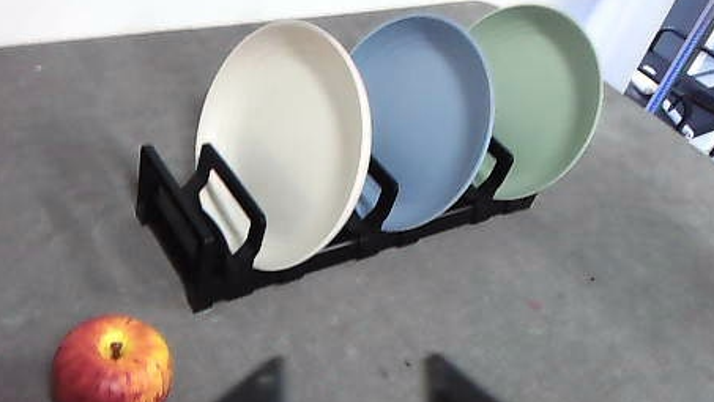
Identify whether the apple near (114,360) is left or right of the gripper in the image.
left
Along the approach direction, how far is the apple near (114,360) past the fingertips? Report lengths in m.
0.276 m
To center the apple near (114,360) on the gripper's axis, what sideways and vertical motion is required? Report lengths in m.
left by 0.150 m and down by 0.158 m
